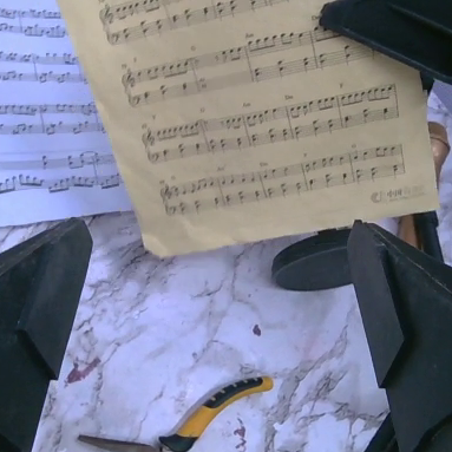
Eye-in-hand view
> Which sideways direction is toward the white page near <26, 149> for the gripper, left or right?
left
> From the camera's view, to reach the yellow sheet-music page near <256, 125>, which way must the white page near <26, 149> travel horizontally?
right
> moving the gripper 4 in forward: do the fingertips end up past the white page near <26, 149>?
no
